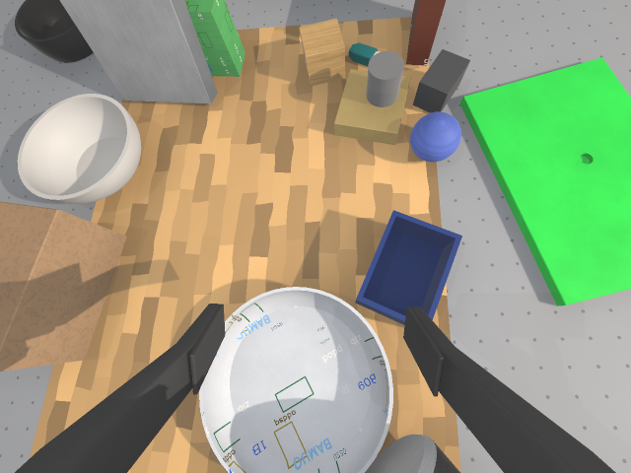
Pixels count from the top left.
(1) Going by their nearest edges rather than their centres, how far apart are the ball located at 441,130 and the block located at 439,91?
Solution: 1.7 cm
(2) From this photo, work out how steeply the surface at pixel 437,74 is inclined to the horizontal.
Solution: 0°
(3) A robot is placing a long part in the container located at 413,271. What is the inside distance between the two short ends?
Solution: 6.4 cm
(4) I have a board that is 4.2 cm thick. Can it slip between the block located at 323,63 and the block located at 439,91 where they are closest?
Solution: yes
